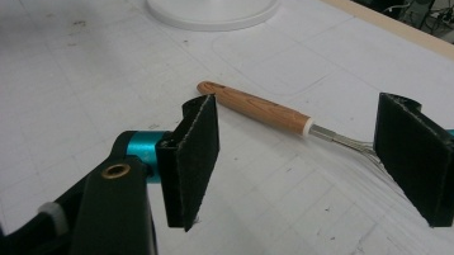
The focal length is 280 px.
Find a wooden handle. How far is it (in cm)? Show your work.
Pixel: (264, 111)
Opposite edges: (250, 117), (257, 98)
Size in the image = √((257 - 250)² + (117 - 98)²) = 20 px
True size ≈ 1.8 cm
Distance = focal length × true size / size in the image = 280 × 1.8 / 20 = 25.2 cm
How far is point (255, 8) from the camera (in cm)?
41.0
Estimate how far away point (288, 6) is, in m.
0.443
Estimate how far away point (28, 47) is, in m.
0.330
